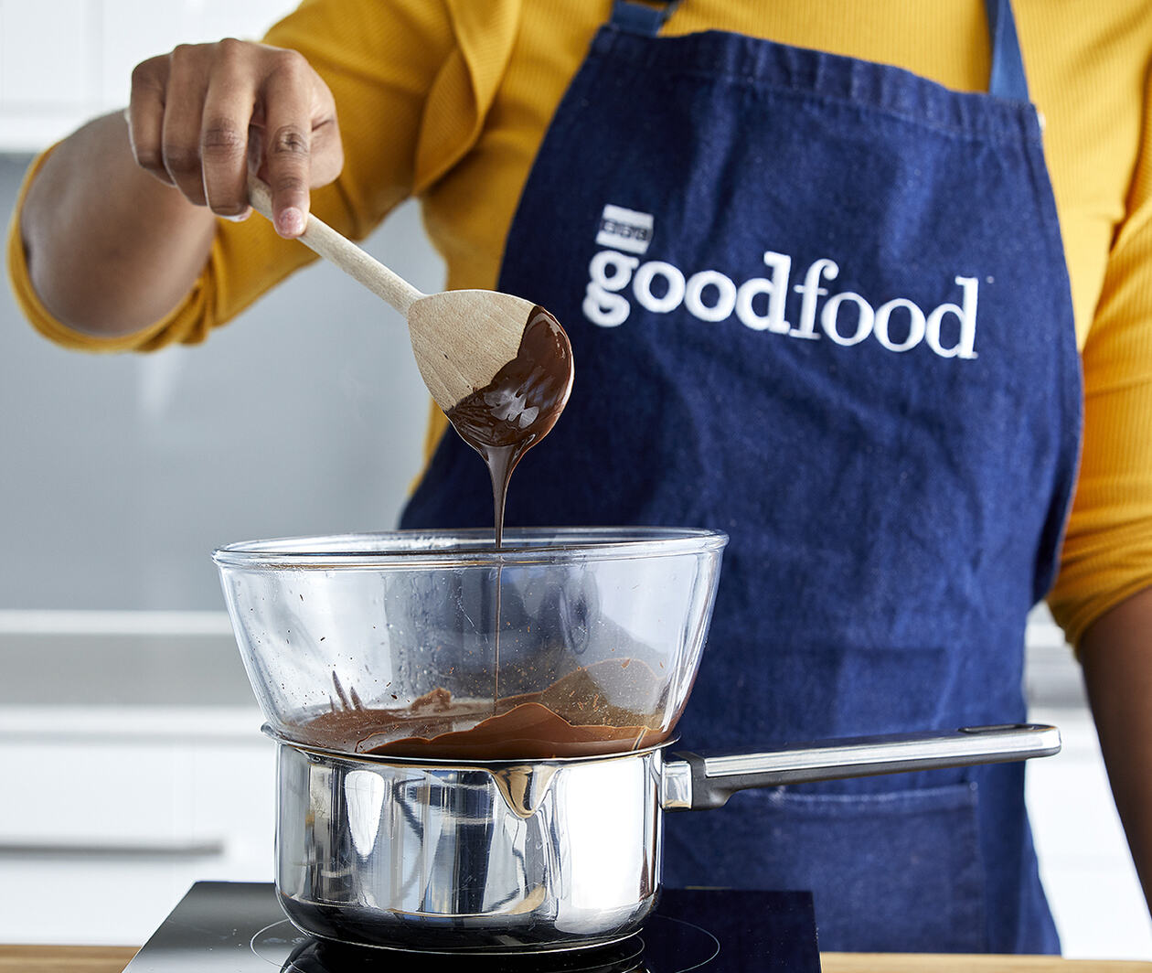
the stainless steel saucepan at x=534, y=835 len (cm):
31.2
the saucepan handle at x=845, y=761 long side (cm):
16.5
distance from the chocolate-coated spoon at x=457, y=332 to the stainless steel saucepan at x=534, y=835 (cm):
23.2
